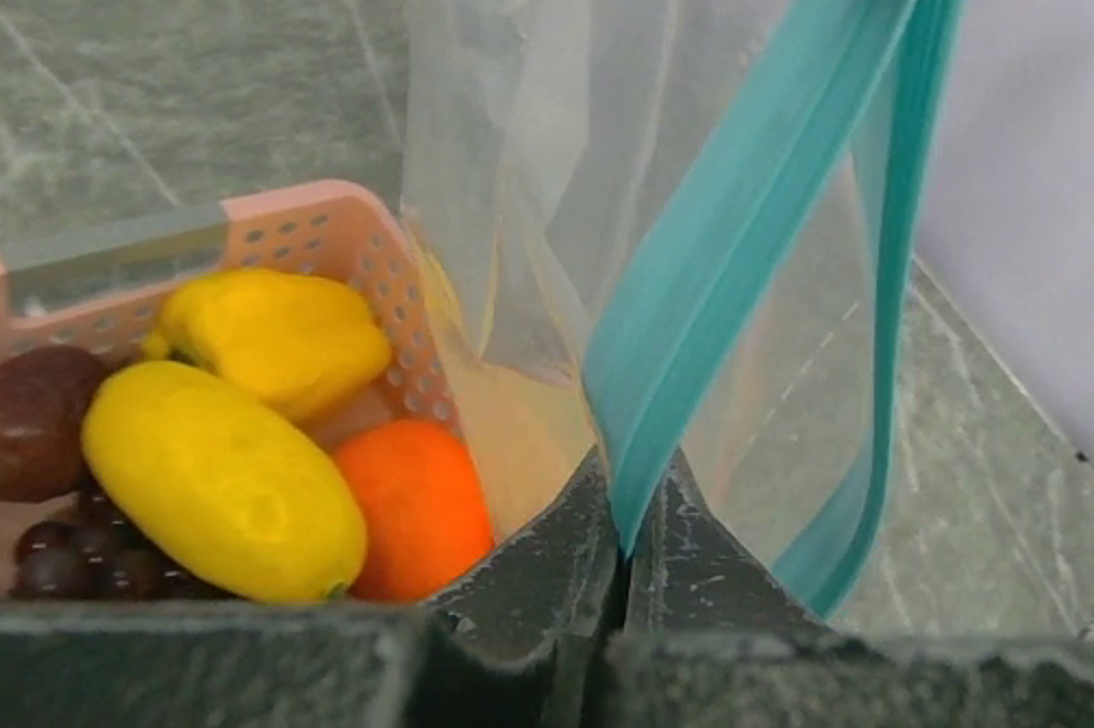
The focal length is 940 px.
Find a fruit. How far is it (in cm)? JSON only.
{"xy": [9, 424], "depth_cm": 32.1}
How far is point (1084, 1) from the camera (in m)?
0.69
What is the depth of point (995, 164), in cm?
77.7
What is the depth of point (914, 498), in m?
0.61
